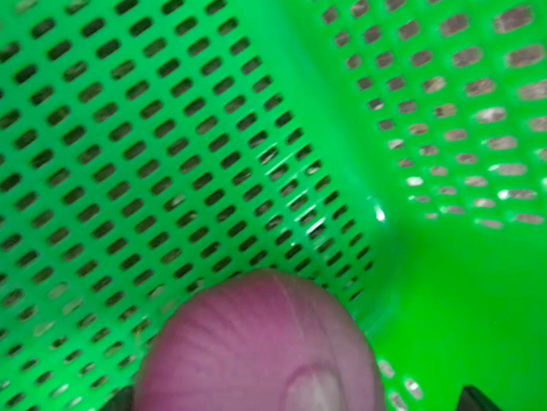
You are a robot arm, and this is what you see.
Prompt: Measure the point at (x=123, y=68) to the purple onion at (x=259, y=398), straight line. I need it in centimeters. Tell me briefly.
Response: Around 9.9 centimeters.

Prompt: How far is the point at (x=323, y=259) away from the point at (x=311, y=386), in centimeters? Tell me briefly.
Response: Around 5.9 centimeters, point to point.

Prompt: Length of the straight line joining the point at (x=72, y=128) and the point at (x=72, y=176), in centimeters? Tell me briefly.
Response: It comes to 1.4 centimeters.

